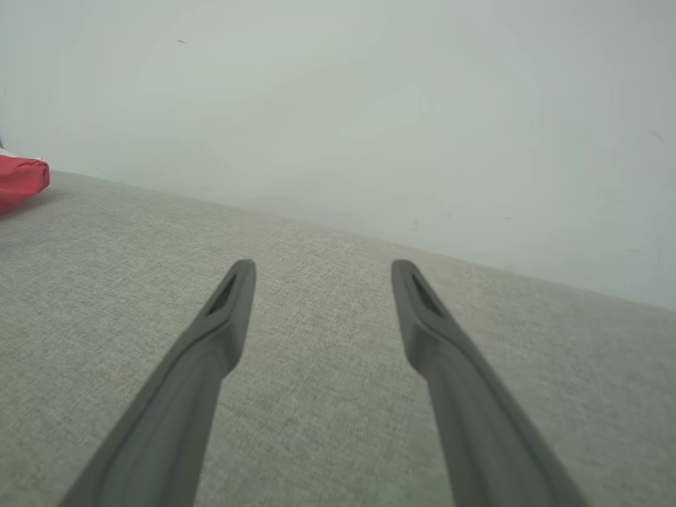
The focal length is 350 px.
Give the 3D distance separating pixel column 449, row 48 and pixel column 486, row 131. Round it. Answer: Around 4 in
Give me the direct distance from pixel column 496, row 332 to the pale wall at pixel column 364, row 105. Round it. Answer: Around 13 in
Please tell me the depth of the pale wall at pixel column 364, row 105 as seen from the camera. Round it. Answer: Around 17 in
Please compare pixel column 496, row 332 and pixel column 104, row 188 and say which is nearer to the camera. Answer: Pixel column 496, row 332
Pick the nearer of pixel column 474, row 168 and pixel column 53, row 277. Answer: Pixel column 53, row 277
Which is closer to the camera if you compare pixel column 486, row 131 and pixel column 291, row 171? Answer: Pixel column 486, row 131
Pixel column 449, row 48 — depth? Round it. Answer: Around 15 in
